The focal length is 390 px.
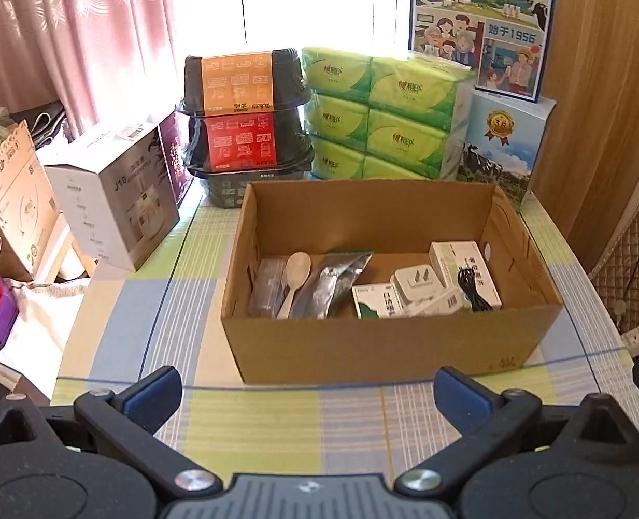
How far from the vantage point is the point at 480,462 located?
6.3 centimetres

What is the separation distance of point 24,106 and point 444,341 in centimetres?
187.6

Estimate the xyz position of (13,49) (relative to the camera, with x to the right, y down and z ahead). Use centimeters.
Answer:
(-128.4, -91.4, 106.0)

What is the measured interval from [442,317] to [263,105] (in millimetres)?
379

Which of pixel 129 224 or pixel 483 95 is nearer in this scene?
pixel 129 224

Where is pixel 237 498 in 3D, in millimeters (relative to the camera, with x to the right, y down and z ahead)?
(-13, 39, 53)

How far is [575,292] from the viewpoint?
1.660 feet

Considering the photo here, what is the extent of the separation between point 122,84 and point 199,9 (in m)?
0.430

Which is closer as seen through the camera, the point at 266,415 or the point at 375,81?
the point at 266,415

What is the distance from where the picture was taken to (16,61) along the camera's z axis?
110.5 centimetres

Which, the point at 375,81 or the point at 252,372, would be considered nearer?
the point at 252,372

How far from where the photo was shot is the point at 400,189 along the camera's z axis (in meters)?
0.485

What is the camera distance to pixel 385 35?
1.481 m

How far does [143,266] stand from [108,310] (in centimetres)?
9.2

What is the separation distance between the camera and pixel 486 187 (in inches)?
18.87

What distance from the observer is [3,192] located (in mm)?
837

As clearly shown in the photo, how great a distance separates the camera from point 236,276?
37.4 centimetres

